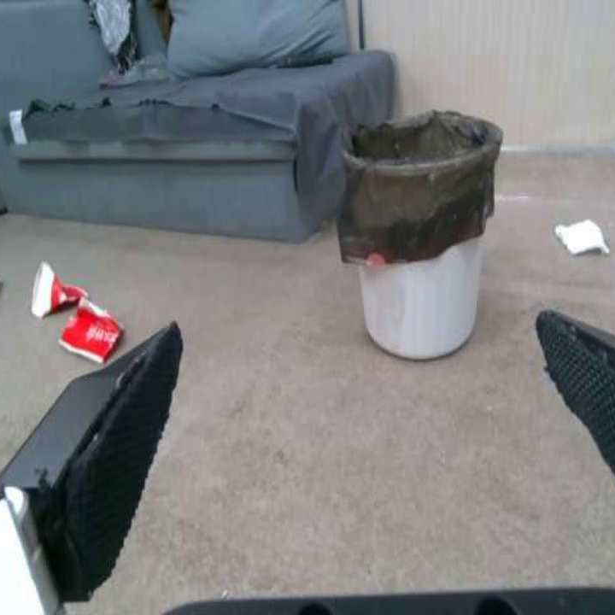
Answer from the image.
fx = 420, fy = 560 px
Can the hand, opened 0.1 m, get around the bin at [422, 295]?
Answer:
no
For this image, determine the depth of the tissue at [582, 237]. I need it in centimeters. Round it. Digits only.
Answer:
93
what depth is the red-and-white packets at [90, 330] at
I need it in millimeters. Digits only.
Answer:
838
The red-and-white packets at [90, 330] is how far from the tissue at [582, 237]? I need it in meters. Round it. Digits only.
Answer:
1.06
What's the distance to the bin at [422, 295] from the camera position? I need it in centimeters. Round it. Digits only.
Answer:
64
